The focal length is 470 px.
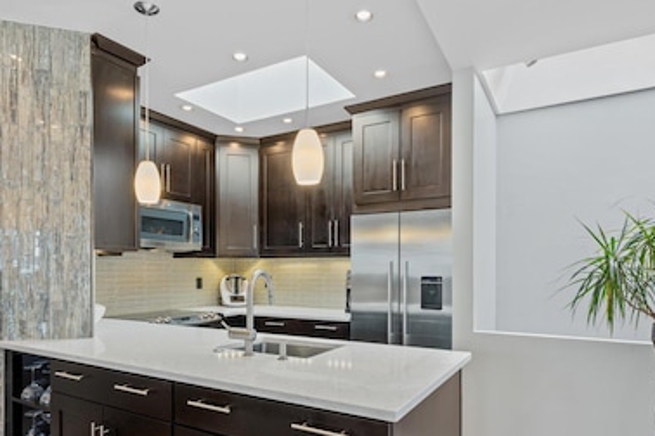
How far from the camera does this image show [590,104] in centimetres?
362

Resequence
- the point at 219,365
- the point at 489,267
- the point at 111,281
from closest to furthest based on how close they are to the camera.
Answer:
the point at 219,365, the point at 489,267, the point at 111,281

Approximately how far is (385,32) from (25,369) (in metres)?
2.69

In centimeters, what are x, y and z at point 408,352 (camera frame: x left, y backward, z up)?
(-37, -214, -63)

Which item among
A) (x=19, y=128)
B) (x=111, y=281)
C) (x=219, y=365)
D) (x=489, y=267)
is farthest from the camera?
(x=111, y=281)

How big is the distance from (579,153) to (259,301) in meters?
3.20

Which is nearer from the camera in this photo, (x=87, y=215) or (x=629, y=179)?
(x=87, y=215)

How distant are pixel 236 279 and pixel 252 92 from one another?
78.4 inches

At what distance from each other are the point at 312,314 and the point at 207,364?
245 cm

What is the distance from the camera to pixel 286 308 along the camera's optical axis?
178 inches

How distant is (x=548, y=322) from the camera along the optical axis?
360 cm

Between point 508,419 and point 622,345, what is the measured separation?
0.74 meters

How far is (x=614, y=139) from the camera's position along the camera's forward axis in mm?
3501

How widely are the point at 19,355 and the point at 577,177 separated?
3800mm

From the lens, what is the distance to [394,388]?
1.45 metres

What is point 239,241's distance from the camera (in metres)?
4.61

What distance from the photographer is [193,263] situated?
489 cm

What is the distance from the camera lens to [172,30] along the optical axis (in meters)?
2.68

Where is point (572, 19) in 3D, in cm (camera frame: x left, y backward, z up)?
(-116, -245, 92)

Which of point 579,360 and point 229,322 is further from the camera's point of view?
point 229,322

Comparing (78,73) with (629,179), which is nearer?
(78,73)

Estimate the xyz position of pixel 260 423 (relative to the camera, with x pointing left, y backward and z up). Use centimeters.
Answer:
(22, -144, -66)

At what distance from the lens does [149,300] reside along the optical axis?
4.34 meters
